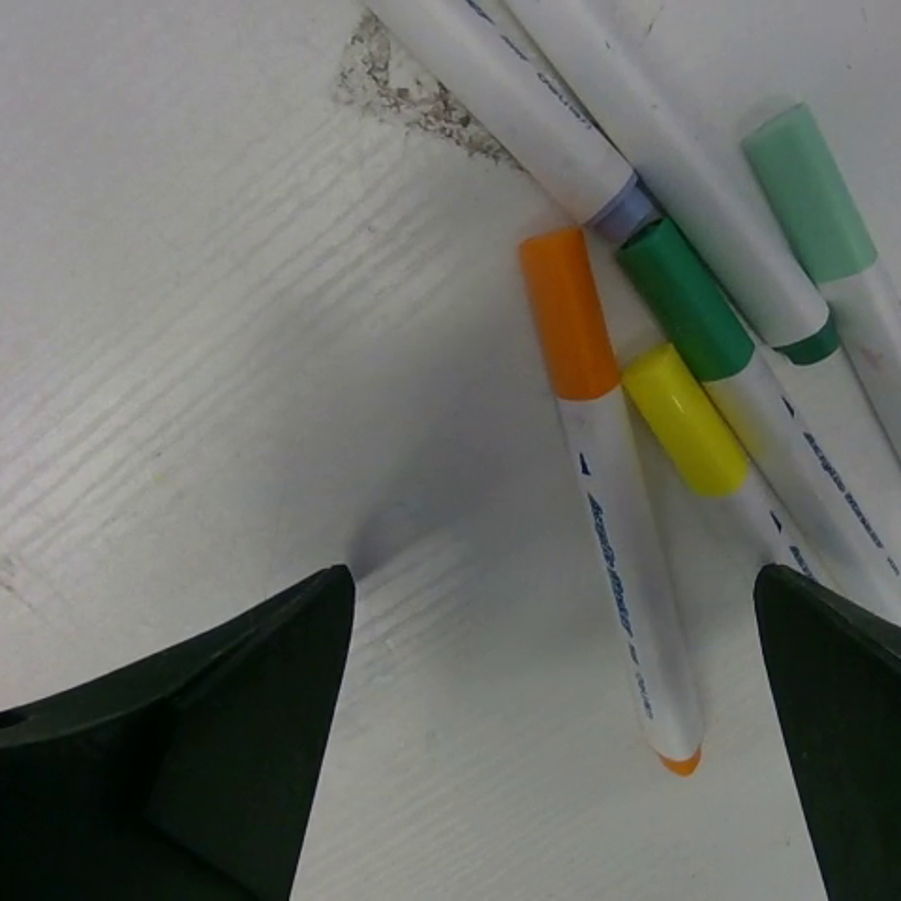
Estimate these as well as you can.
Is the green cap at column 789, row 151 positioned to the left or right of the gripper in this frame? It's right for the green cap at column 789, row 151.
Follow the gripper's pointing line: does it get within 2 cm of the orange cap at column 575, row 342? No
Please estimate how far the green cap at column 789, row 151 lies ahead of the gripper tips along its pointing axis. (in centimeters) 4.3 cm or so.
